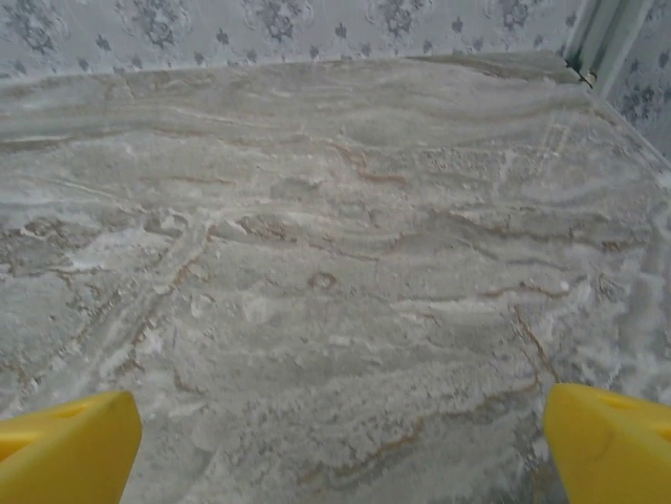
The range from the camera to the point at (454, 316) is 20 centimeters.
In camera coordinates, the point at (624, 16) has a depth of 38 centimeters.
The point at (391, 261) appears at a camera distance of 22 centimeters.
The point at (285, 282) has a depth from the camera of 21 centimeters.
From the point at (121, 41) to the point at (285, 282) it is 34 centimeters.
The camera sees the point at (144, 92) at a depth of 36 centimeters.
Subtracting the depth of the point at (450, 219) from that of the point at (121, 41) gives 15 centimeters.
